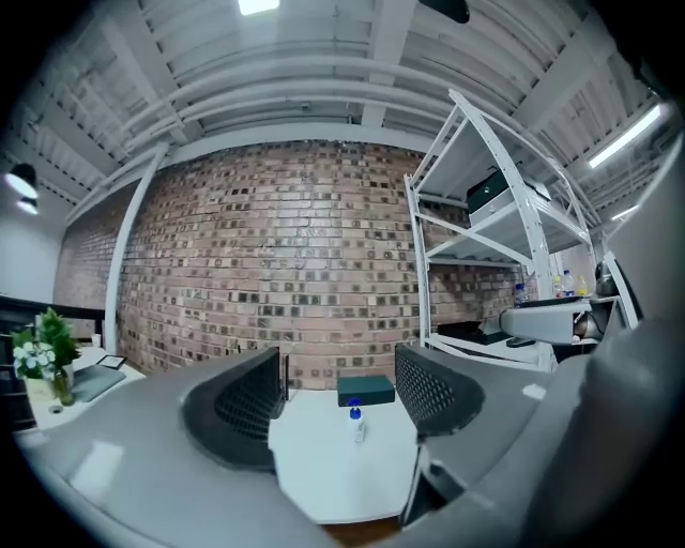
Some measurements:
depth of the surface at x=323, y=337
A) 73.1 centimeters B) 50.4 centimeters C) 34.7 centimeters D) 23.9 centimeters
A
depth of the surface at x=377, y=414
A) 20.9 centimeters B) 47.6 centimeters C) 31.6 centimeters
B
depth of the surface at x=318, y=286
A) 151.8 centimeters B) 40.4 centimeters C) 78.3 centimeters
C
depth of the surface at x=231, y=262
A) 77.6 centimeters B) 36.1 centimeters
A
depth of the surface at x=346, y=365
A) 70.8 centimeters B) 17.5 centimeters C) 35.2 centimeters
A
depth of the surface at x=256, y=236
A) 81.7 centimeters B) 43.1 centimeters
A
